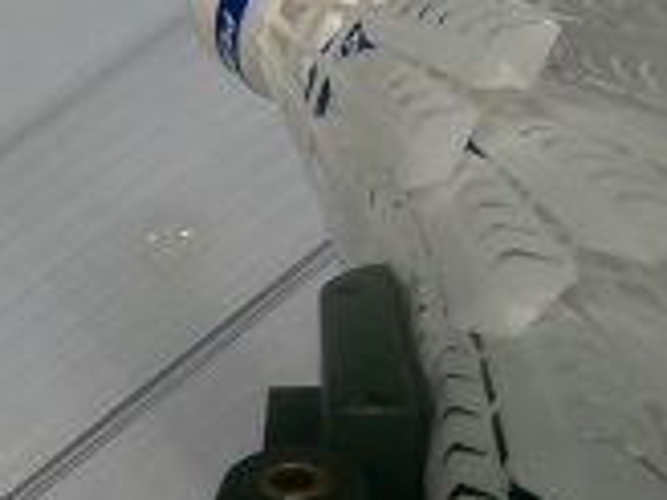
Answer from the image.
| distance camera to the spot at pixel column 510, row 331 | 9 cm |
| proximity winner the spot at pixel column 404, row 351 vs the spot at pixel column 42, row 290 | the spot at pixel column 404, row 351 |
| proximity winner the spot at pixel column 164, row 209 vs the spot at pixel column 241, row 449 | the spot at pixel column 241, row 449 |
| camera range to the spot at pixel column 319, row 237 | 26 cm |
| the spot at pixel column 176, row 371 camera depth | 24 cm |
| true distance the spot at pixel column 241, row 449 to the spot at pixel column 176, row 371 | 3 cm |
